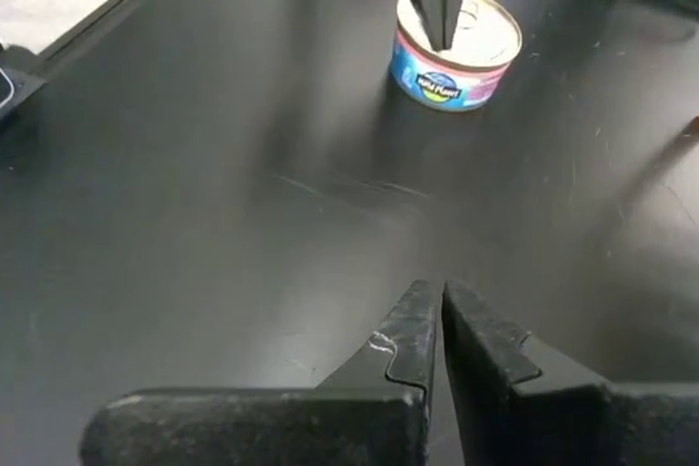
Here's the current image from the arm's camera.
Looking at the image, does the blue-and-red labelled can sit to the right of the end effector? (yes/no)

Yes.

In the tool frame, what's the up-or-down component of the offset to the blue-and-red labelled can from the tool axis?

Up 2.0 in.

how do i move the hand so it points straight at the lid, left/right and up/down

Right 1.7 in / up 3.1 in.

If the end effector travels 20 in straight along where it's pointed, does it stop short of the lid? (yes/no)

No.

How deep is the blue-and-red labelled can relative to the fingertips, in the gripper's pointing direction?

7.6 in.

